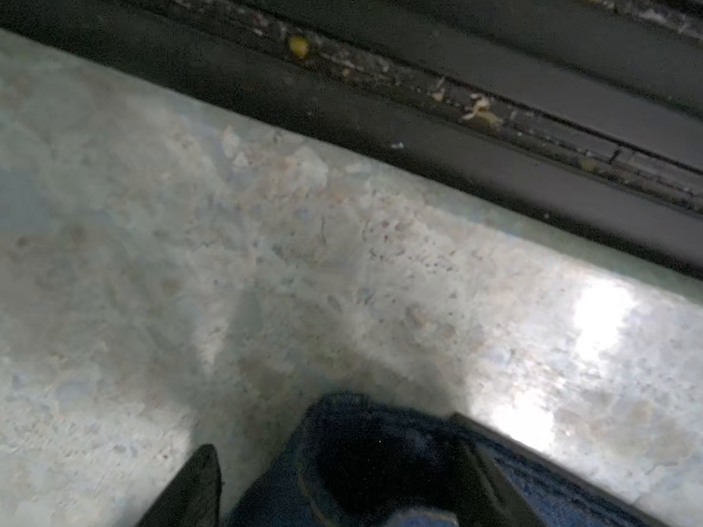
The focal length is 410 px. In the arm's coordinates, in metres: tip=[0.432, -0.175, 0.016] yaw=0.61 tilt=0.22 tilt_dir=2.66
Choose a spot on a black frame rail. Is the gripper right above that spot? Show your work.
Black frame rail: at (431, 67)
Going straight down, the gripper lands at: (332, 446)
Gap right in the image: about 0.019 m
Gap up in the image: about 0.083 m
Image right, in the arm's axes = (cos(yaw), sin(yaw)) = (cos(0.61), sin(0.61)) = (0.820, 0.573)
Image up, in the arm's axes = (-sin(yaw), cos(yaw)) = (-0.573, 0.820)
Move = gap right * image right + gap up * image up = 0.019 * (0.820, 0.573) + 0.083 * (-0.573, 0.820) = (-0.032, 0.079) m
New position = tip + move = (0.432, -0.175) + (-0.032, 0.079) = (0.400, -0.096) m
Distance to move = sqrt((-0.032)^2 + 0.079^2) = 0.085 m
Lined up (within 0.02 m)? 0.085 >= 0.02, so no
